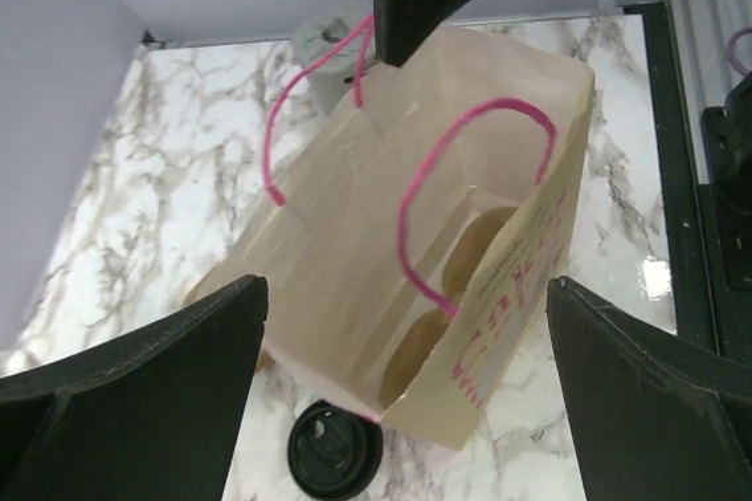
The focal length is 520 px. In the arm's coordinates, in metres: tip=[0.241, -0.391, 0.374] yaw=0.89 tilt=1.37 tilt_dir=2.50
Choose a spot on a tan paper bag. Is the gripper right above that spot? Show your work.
Tan paper bag: pixel (346, 304)
Going straight down, the gripper lands at: (494, 432)
Error right in the picture ≈ -0.097 m
Error up in the picture ≈ 0.077 m
Picture right, in the arm's axes = (cos(yaw), sin(yaw)) = (cos(0.89), sin(0.89)) = (0.629, 0.777)
Picture up, in the arm's axes = (-sin(yaw), cos(yaw)) = (-0.777, 0.629)
Move = error right × picture right + error up × picture up = -0.097 × (0.629, 0.777) + 0.077 × (-0.777, 0.629) = (-0.121, -0.027) m
New position = tip + move = (0.241, -0.391) + (-0.121, -0.027) = (0.120, -0.418) m
Length of the move = √((-0.121)² + (-0.027)²) = 0.124 m
Lined up (within 0.02 m)? 0.124 ≥ 0.02, so no
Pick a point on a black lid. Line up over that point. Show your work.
Black lid: pixel (334, 445)
Going straight down, the gripper lands at: (494, 432)
Error right in the picture ≈ -0.143 m
Error up in the picture ≈ -0.011 m
Picture right, in the arm's axes = (cos(yaw), sin(yaw)) = (cos(0.89), sin(0.89)) = (0.629, 0.777)
Picture up, in the arm's axes = (-sin(yaw), cos(yaw)) = (-0.777, 0.629)
Move = error right × picture right + error up × picture up = -0.143 × (0.629, 0.777) + (-0.011) × (-0.777, 0.629) = (-0.081, -0.118) m
New position = tip + move = (0.241, -0.391) + (-0.081, -0.118) = (0.160, -0.509) m
Length of the move = √((-0.081)² + (-0.118)²) = 0.143 m
Lined up to begin with (within 0.02 m)? 0.143 ≥ 0.02, so no
